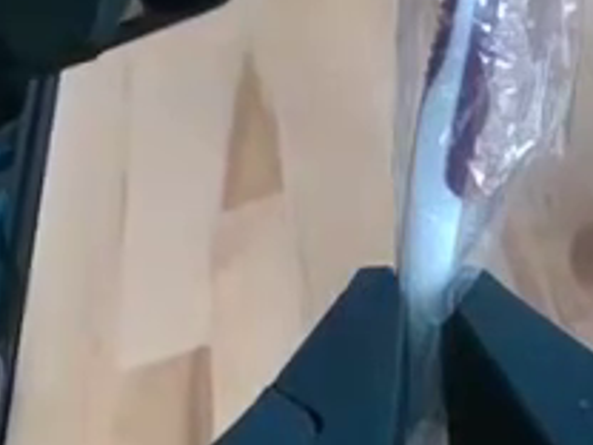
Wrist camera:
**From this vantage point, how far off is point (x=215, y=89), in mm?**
487 millimeters

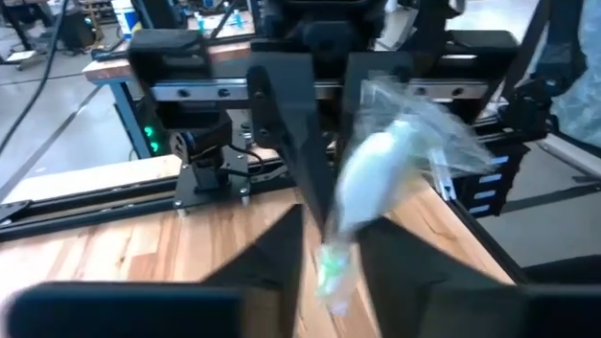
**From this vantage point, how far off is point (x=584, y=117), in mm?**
1792 millimeters

